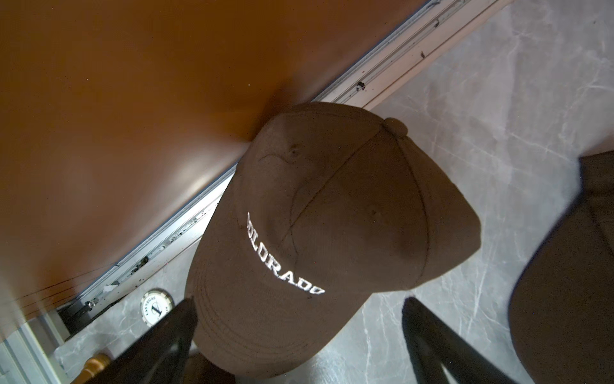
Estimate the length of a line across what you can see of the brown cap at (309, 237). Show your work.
Real size ≈ 16.1 cm
Endpoints: (251, 145), (356, 311)
Apparent size = √((356 − 251)² + (311 − 145)²) = 196 px
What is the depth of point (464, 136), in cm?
18.0
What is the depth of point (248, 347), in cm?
18.1
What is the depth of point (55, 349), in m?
0.253
